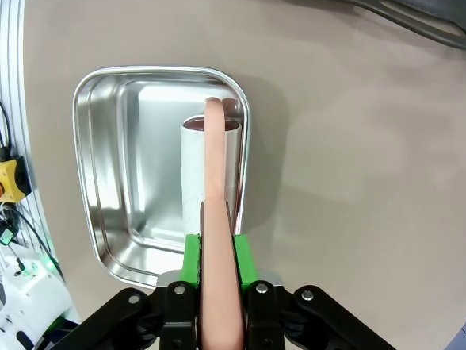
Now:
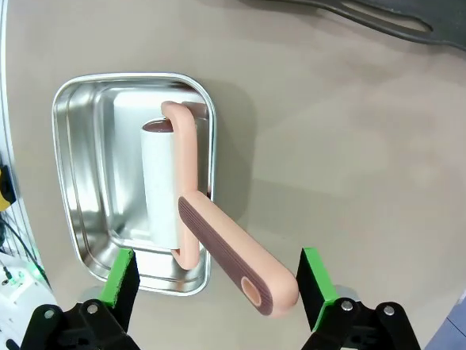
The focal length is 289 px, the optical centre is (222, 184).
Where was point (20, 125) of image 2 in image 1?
[38, 116]
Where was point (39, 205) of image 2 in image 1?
[56, 199]
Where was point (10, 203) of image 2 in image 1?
[25, 194]
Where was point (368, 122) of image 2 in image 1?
[402, 127]
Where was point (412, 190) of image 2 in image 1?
[440, 198]
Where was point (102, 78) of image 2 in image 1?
[127, 71]
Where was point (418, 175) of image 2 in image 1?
[447, 183]
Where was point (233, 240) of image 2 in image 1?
moved
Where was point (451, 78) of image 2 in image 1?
out of view
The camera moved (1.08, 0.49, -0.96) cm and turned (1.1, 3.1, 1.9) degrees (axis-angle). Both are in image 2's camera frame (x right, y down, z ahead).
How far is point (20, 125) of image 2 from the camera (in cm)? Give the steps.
Same point in image 1: (38, 116)
Lens distortion: too large to triangulate
Depth ≈ 25.8 cm
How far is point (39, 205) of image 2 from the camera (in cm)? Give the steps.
Same point in image 1: (56, 199)
Lens distortion: too large to triangulate
Depth ≈ 29.5 cm
